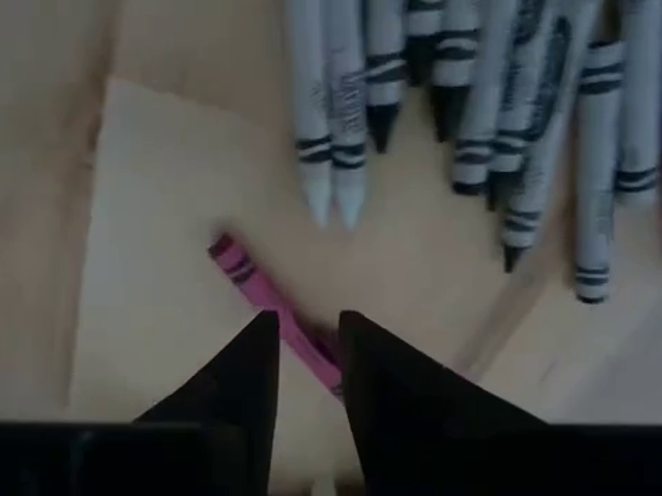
### Were the grey crayon at x=573, y=30 and the pink crayon at x=231, y=257 swapped, would the camera then see the pink crayon at x=231, y=257 to the right or left of the grey crayon at x=573, y=30?
Right.

### To slide the pink crayon at x=231, y=257 away from the centre of the photo, which side of it should you push on, left or right?
Right.

